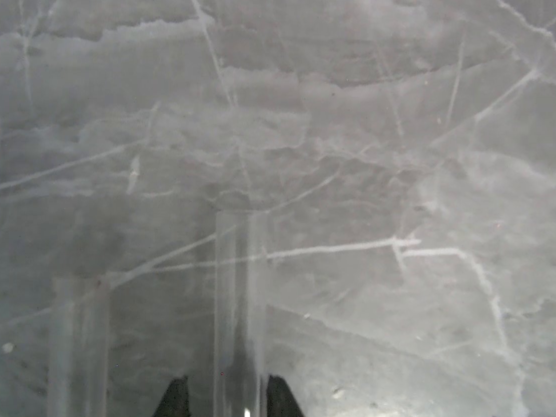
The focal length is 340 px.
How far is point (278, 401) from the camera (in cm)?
8.1
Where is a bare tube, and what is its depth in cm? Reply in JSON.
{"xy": [244, 267], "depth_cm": 10.6}
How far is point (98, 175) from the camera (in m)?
0.106
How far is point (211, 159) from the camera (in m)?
0.109
